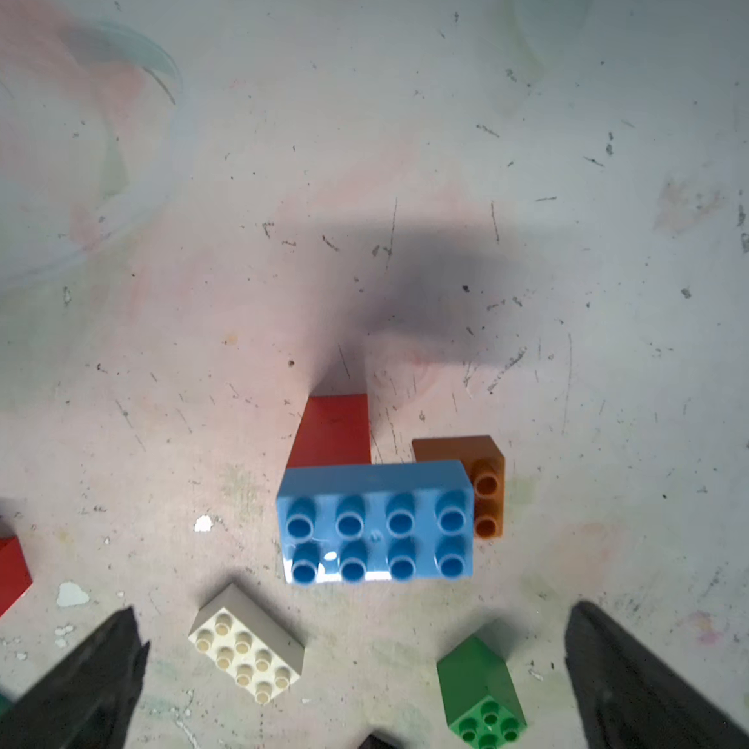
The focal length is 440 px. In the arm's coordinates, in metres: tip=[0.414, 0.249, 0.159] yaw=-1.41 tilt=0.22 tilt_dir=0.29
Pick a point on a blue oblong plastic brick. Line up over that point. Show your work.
Blue oblong plastic brick: pixel (425, 492)
Where the gripper would land: (350, 505)
Error right in the image ≈ 0.024 m
Error up in the image ≈ 0.004 m
Image right, in the arm's axes = (cos(yaw), sin(yaw)) = (cos(-1.41), sin(-1.41)) = (0.160, -0.987)
Image up, in the arm's axes = (-sin(yaw), cos(yaw)) = (0.987, 0.160)
Move = error right × image right + error up × image up = 0.024 × (0.160, -0.987) + 0.004 × (0.987, 0.160) = (0.008, -0.023) m
Target = tip + move = (0.414, 0.249) + (0.008, -0.023) = (0.422, 0.226) m
Distance to move = √(0.008² + (-0.023)²) = 0.024 m
Lined up to begin with (within 0.02 m)? 0.024 ≥ 0.02, so no
